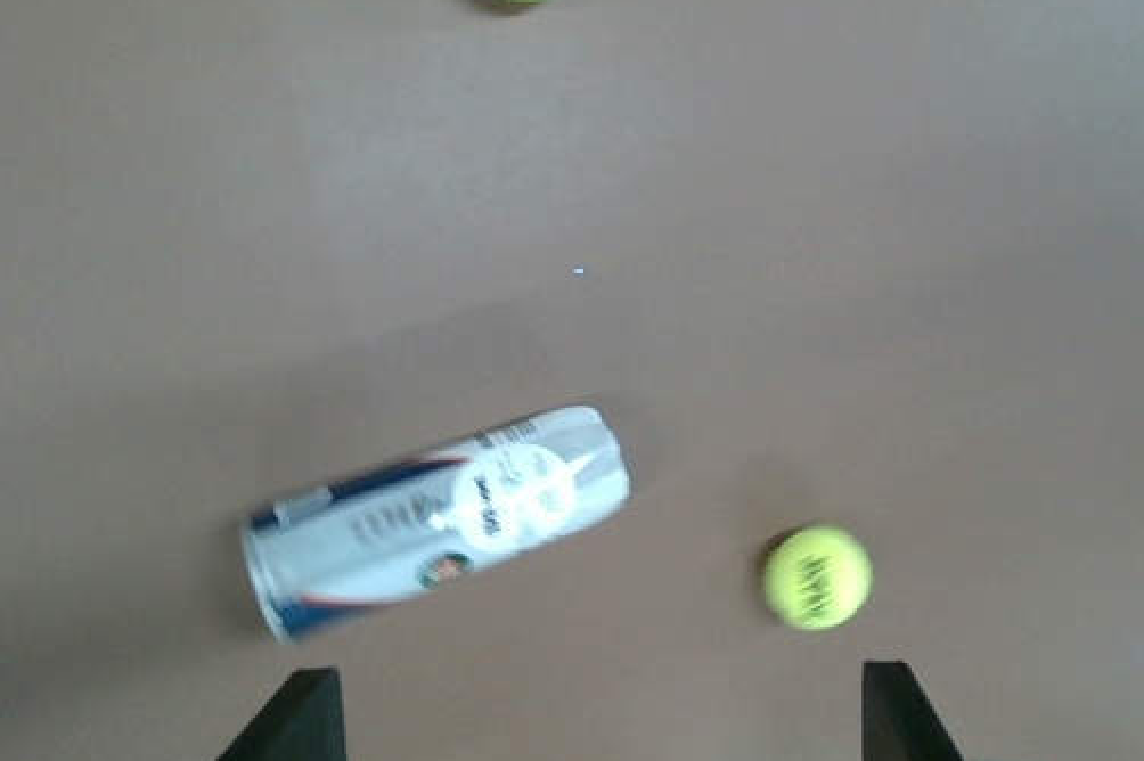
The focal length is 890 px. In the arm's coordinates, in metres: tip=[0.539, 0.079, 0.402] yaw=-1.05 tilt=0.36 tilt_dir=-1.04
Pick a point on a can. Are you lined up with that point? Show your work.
Can: pixel (345, 547)
Where the gripper would land: (403, 386)
Offset right in the image ≈ -0.040 m
Offset up in the image ≈ -0.075 m
Image right, in the arm's axes = (cos(yaw), sin(yaw)) = (cos(-1.05), sin(-1.05)) = (0.498, -0.867)
Image up, in the arm's axes = (-sin(yaw), cos(yaw)) = (0.867, 0.498)
Move = offset right × image right + offset up × image up = -0.040 × (0.498, -0.867) + (-0.075) × (0.867, 0.498) = (-0.085, -0.003) m
Target = tip + move = (0.539, 0.079) + (-0.085, -0.003) = (0.454, 0.076) m
Length of the move = √((-0.085)² + (-0.003)²) = 0.085 m
Lined up (within 0.02 m)? 0.085 ≥ 0.02, so no
